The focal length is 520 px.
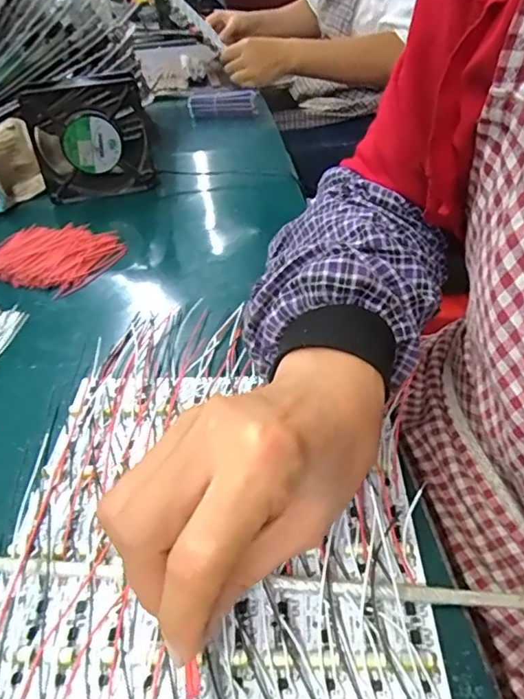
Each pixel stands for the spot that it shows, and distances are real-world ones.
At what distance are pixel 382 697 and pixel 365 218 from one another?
247mm

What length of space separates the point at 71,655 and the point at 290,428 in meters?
0.135

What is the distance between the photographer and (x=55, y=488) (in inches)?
11.10

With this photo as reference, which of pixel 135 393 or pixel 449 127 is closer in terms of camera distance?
pixel 449 127

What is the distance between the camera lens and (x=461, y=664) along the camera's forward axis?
210 millimetres

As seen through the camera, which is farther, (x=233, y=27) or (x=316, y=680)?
(x=233, y=27)

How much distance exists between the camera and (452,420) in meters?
0.368

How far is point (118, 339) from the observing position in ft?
1.241

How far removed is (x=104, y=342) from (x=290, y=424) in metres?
0.222

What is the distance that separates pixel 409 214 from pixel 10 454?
0.285 meters

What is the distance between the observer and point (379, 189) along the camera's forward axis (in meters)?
0.332

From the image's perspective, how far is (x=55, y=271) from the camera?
1.486ft

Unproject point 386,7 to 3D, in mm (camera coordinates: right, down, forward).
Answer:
(219, -601, 902)

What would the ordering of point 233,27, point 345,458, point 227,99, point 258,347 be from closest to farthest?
point 345,458
point 258,347
point 227,99
point 233,27

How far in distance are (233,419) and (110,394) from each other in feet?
0.545

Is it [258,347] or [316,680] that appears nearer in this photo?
[316,680]

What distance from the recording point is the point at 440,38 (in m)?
0.258

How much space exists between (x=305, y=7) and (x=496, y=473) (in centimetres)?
122.9

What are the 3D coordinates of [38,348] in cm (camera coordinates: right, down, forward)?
(-16.6, -0.1, 38.5)

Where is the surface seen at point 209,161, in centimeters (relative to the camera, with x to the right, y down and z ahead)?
(-7.0, -24.9, 68.3)

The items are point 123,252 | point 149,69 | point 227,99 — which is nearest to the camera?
point 123,252

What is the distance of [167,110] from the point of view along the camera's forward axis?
0.883 metres

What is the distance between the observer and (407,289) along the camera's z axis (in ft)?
0.916
